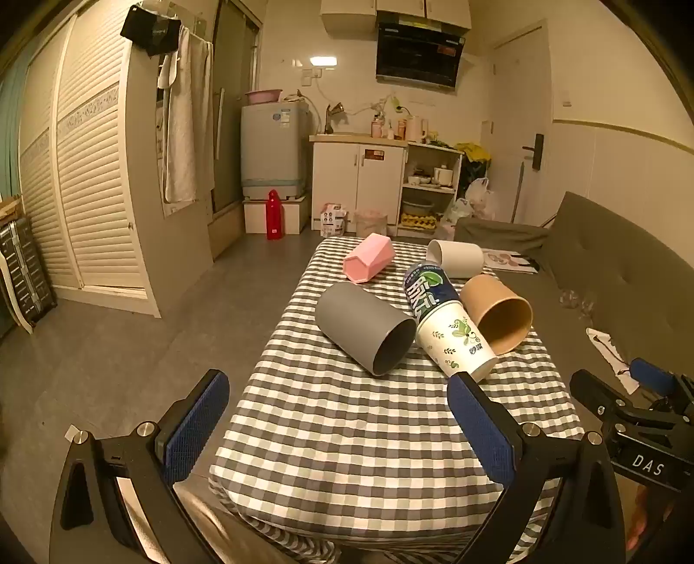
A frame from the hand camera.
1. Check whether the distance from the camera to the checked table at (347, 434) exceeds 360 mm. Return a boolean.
false
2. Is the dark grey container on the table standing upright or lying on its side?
The dark grey container is lying on its side.
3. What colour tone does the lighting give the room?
A warm, yellowish tone
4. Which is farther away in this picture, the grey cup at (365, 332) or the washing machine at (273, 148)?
the washing machine
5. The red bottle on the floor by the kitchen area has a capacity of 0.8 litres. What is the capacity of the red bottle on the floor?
The red bottle has a capacity of 0.8 litres.
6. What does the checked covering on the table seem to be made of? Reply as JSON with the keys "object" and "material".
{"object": "checked table covering", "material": "fabric"}
